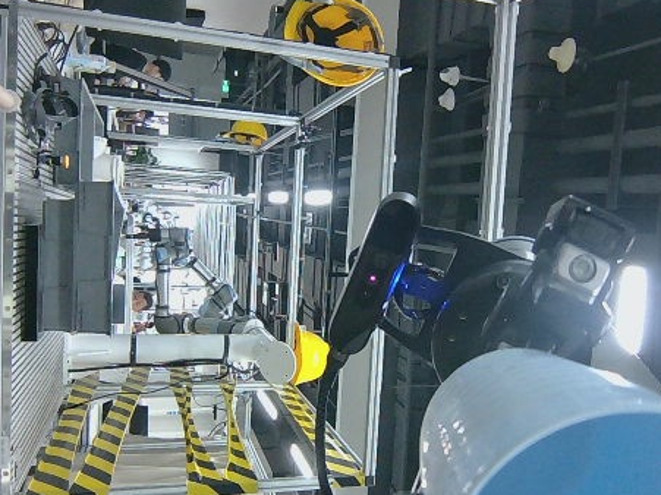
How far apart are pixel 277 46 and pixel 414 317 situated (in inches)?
59.50

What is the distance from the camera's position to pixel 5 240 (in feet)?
5.35

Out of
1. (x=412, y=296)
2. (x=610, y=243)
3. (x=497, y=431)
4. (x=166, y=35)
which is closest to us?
(x=497, y=431)

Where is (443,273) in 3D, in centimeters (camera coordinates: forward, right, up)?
(34.5, 5.8, -1.3)

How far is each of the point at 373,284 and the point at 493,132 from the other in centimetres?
100.8

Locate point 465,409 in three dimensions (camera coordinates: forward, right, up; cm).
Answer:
(16.4, 3.3, -4.0)

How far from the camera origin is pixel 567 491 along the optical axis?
18.5 cm

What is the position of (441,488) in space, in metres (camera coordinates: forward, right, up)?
(0.141, 0.024, -0.052)

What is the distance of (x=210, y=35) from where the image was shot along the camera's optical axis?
173.5 cm

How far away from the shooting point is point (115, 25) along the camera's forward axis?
5.590ft

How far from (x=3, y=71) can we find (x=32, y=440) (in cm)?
102.3

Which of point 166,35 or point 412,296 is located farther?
point 166,35

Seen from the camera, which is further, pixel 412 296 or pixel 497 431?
pixel 412 296

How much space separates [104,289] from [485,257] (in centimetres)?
165.4

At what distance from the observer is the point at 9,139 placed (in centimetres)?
165.4

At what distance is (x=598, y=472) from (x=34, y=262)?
185.5 centimetres

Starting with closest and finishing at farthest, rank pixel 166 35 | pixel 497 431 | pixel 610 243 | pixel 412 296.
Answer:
pixel 497 431
pixel 610 243
pixel 412 296
pixel 166 35

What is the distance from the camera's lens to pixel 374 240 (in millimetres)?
340

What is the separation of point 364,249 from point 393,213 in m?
0.02

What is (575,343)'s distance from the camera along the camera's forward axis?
0.26m

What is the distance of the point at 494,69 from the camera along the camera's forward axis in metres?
1.28

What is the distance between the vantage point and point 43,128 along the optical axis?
6.135ft
